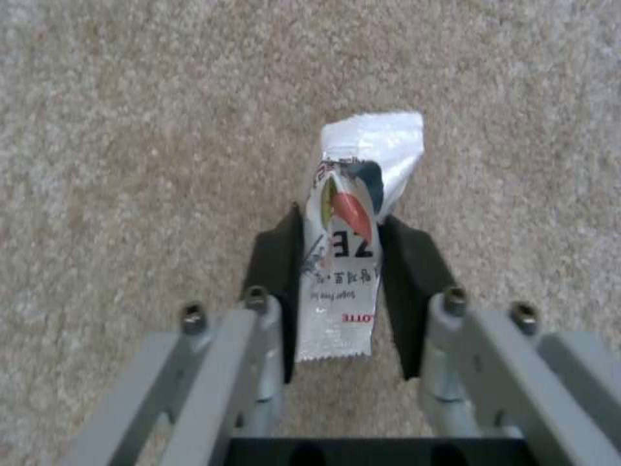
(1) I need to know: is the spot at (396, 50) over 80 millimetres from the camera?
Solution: yes
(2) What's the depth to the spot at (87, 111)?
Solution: 139 millimetres
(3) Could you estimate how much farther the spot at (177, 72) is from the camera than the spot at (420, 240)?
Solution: 35 millimetres
